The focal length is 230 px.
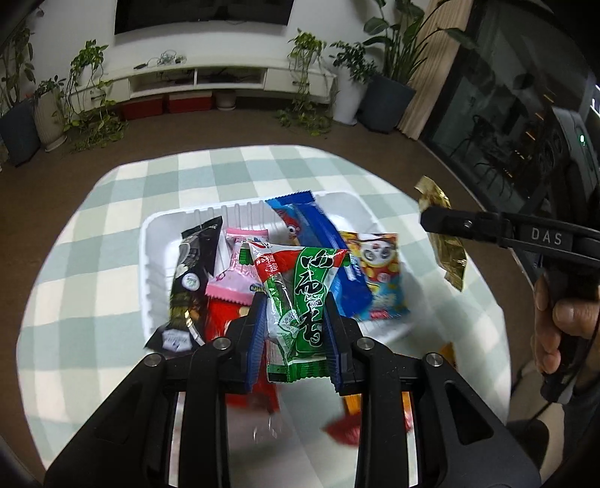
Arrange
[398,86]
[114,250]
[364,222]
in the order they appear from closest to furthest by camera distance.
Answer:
[114,250], [364,222], [398,86]

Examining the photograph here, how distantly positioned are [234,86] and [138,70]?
72.7cm

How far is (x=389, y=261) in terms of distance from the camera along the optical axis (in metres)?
0.229

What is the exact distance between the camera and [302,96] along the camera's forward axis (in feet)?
4.784

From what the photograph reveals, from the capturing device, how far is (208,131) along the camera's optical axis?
1.266 m

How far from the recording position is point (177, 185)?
28.5cm

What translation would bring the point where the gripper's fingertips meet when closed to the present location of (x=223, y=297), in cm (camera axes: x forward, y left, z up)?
(3.5, 5.2, -0.8)

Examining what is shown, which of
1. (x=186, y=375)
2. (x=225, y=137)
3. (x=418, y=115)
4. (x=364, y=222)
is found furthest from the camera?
(x=418, y=115)

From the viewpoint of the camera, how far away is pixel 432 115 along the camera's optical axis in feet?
5.998

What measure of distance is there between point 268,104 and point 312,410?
2008 millimetres

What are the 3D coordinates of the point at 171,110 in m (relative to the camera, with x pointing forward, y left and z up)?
(1.348, 0.905, 0.967)

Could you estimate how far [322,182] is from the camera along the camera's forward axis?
0.355m

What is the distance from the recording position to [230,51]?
1270mm

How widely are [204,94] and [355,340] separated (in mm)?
1813

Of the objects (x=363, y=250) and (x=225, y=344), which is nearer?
(x=225, y=344)

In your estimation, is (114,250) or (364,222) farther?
(364,222)

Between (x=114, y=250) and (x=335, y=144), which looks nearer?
(x=114, y=250)

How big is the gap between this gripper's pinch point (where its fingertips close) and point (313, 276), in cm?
2.8

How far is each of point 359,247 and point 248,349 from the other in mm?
189

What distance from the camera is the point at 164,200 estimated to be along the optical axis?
0.264 meters

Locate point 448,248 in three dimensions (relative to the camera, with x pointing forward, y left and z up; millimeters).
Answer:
(146, -117, -6)

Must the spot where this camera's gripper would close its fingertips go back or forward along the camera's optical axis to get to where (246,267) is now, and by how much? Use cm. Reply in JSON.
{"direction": "forward", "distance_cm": 5.2}

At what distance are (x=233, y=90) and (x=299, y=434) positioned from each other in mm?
1876

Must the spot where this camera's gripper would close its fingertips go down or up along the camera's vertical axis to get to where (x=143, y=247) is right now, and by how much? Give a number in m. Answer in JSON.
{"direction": "up", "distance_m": 0.028}

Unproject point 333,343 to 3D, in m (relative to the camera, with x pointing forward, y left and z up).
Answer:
(0.078, -0.015, -0.038)

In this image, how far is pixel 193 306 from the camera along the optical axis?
0.502 feet

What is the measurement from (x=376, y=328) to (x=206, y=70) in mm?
1835
